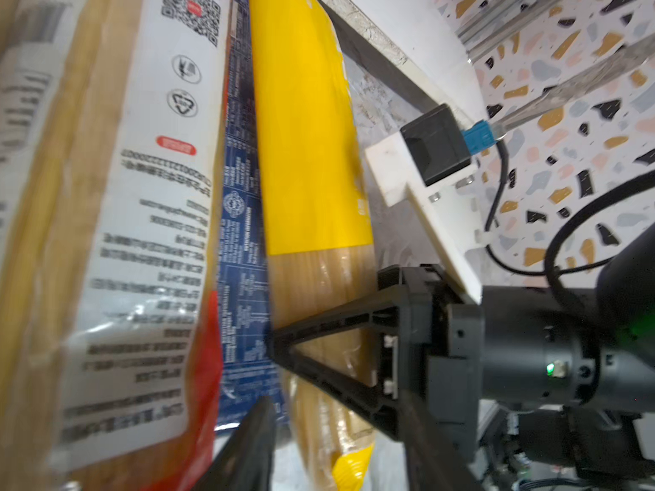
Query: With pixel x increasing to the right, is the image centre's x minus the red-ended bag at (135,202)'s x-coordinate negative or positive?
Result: Positive.
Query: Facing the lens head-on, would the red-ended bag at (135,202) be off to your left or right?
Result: Right.
